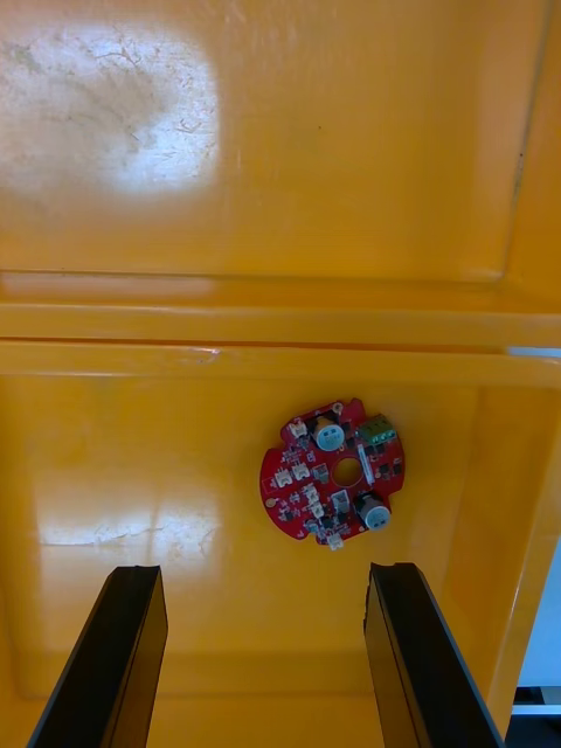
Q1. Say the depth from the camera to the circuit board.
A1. about 10.7 in

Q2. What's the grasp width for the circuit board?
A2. about 3.5 in

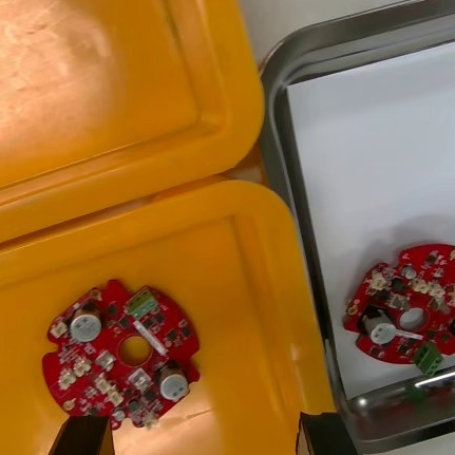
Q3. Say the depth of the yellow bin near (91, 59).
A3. about 8.5 in

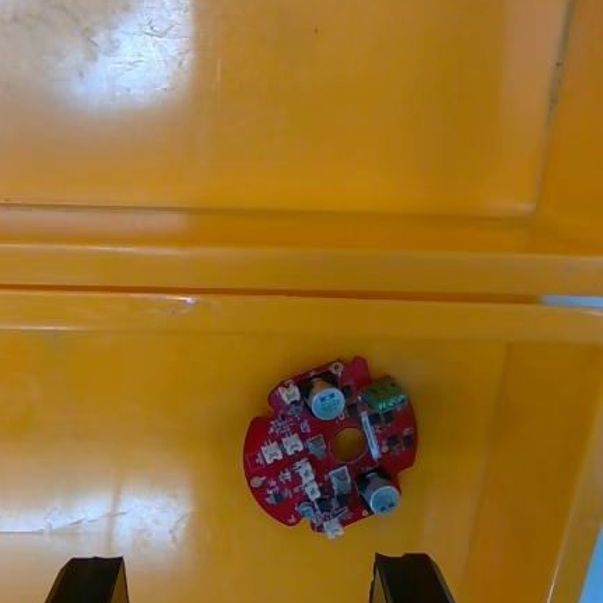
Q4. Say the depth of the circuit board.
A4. about 10.7 in

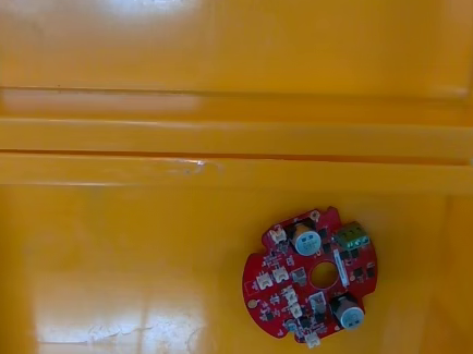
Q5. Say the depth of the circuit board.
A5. about 10.7 in

